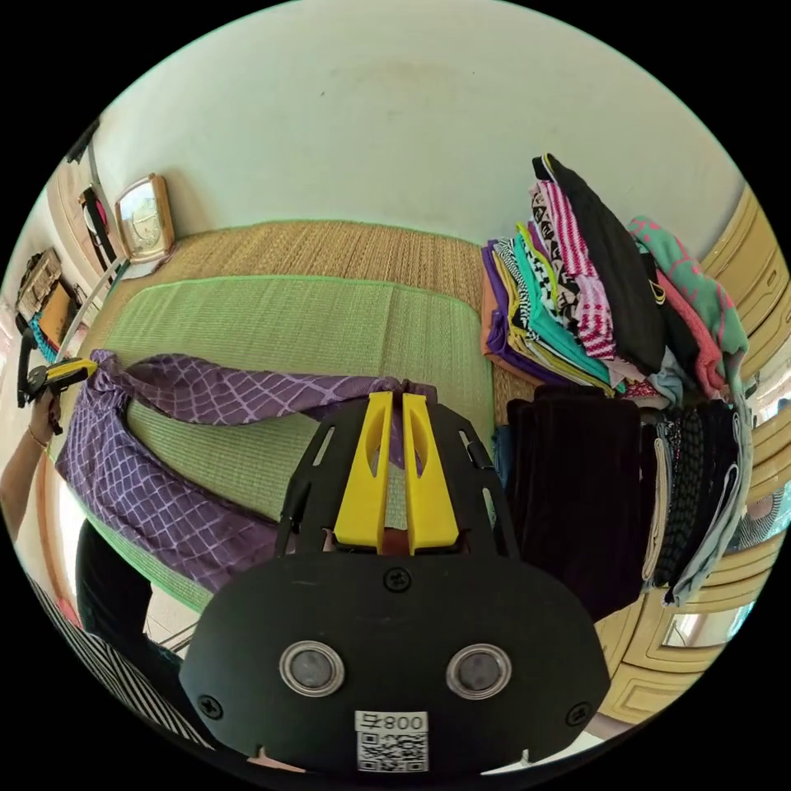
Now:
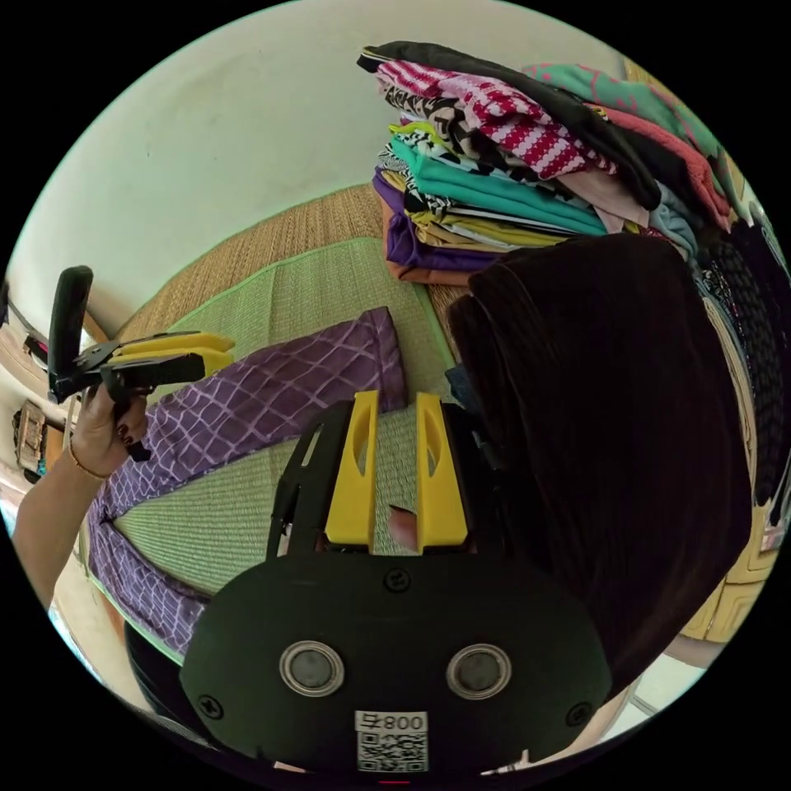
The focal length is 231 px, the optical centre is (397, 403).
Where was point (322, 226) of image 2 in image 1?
[432, 268]
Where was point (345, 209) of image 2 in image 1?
[452, 262]
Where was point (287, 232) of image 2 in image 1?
[402, 254]
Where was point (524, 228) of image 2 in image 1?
[565, 361]
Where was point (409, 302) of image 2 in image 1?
[481, 372]
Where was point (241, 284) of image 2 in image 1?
[357, 282]
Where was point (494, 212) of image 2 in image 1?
[555, 350]
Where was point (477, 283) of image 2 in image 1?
[537, 407]
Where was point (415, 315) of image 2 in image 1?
[482, 381]
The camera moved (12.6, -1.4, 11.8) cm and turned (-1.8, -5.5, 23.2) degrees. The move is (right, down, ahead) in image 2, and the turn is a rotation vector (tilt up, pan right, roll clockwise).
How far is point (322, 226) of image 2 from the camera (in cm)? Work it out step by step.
Same point in image 1: (432, 268)
Lens distortion: too large to triangulate
Depth ≈ 32.6 cm
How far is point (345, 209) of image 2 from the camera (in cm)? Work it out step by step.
Same point in image 1: (452, 262)
Lens distortion: too large to triangulate
Depth ≈ 33.5 cm
